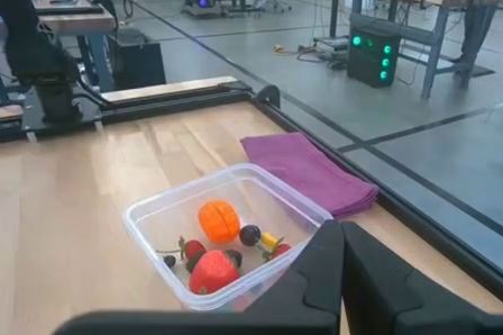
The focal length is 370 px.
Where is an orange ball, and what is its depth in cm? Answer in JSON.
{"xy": [218, 216], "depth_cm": 41.4}
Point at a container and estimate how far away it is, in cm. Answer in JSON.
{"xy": [273, 207], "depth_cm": 44.8}
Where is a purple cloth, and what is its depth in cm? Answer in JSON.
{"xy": [282, 153], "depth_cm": 60.0}
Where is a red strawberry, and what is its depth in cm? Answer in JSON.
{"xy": [215, 273], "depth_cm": 34.4}
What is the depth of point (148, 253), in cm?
33.1
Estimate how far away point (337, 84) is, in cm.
356.6
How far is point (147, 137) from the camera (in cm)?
66.3
